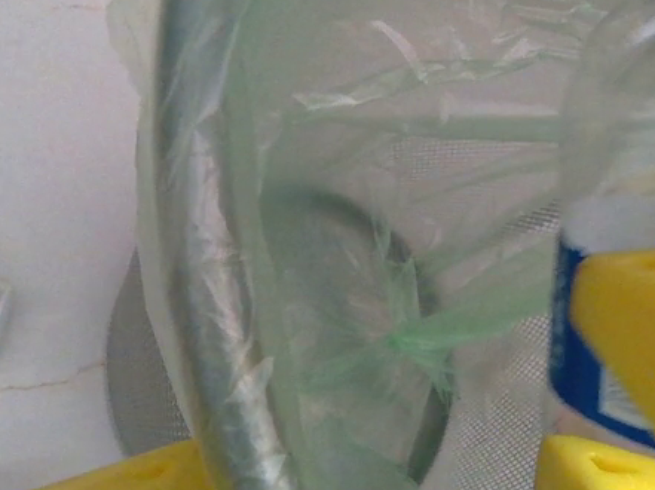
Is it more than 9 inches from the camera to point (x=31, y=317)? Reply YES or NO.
YES.
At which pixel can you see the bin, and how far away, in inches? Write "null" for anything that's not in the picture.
(x=205, y=340), 2.7 inches
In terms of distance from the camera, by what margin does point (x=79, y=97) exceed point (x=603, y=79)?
5.2 inches.
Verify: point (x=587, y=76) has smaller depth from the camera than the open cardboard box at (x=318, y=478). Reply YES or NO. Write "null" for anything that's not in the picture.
null
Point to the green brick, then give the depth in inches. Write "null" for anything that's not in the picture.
null
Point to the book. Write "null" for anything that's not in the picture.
null
